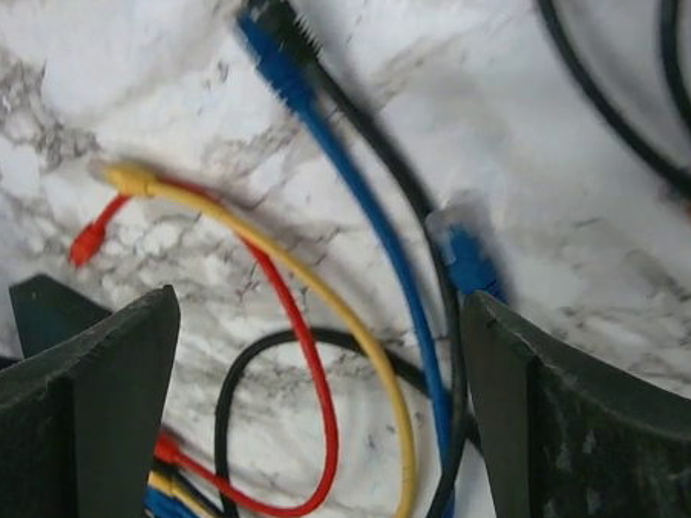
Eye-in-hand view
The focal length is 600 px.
Tell me how far into the scene point (54, 85) sits, measured from the camera.
[A] 12.4 inches [B] 4.2 inches [C] 7.2 inches
Answer: A
Calculate the distance from point (152, 302) to point (54, 85).
[A] 15.7 inches [B] 9.3 inches
Answer: B
Of point (377, 167) and point (651, 212), which lies nearer to the camera?
[A] point (651, 212) [B] point (377, 167)
Answer: A
